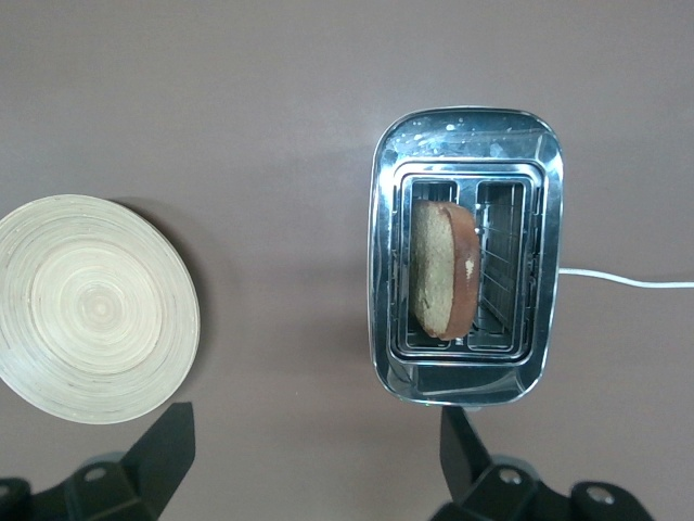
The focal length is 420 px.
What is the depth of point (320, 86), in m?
0.505
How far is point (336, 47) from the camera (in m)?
0.497
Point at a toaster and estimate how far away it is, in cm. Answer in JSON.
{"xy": [490, 162], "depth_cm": 32.7}
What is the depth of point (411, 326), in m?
0.371
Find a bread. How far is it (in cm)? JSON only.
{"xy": [445, 241], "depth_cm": 30.9}
